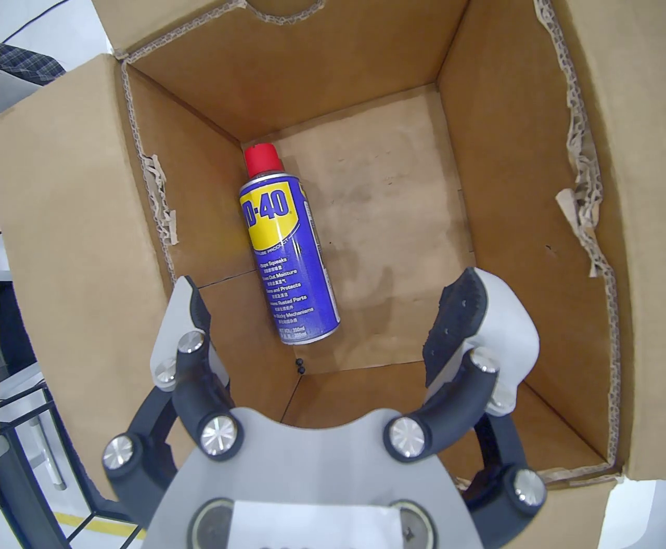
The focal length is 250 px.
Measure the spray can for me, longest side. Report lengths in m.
0.194

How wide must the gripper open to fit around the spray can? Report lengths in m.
0.062

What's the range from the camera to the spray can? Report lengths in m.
0.224

